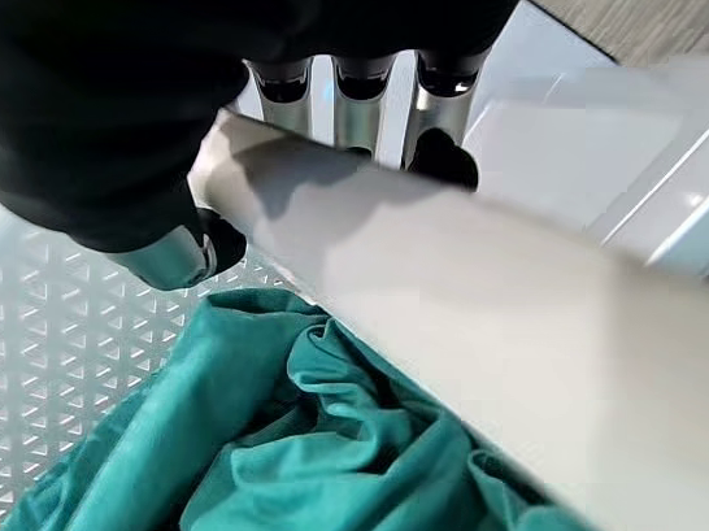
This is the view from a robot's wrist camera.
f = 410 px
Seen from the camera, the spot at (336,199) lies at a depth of 3 in.
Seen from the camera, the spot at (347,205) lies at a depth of 3 in.
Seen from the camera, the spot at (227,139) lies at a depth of 4 in.
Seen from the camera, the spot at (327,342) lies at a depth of 5 in.
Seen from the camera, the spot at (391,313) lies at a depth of 3 in.
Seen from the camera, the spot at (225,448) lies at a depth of 5 in.
